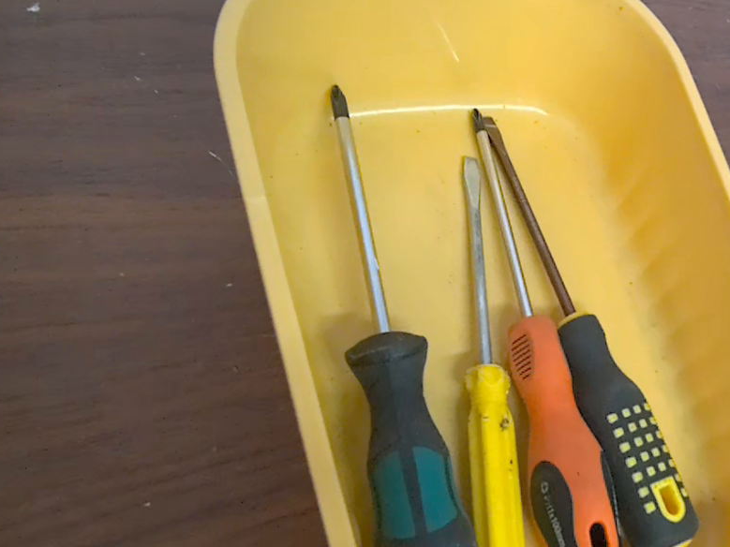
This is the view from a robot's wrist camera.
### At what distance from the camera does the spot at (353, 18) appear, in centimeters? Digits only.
25.9

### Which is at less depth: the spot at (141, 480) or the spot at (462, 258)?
spot at (141, 480)

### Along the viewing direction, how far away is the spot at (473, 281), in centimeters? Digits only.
26.0

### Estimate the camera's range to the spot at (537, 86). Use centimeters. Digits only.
29.1

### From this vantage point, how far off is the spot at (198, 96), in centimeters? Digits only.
29.0

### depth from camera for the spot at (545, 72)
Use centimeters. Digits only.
28.5

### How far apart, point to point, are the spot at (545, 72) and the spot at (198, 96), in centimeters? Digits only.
14.1

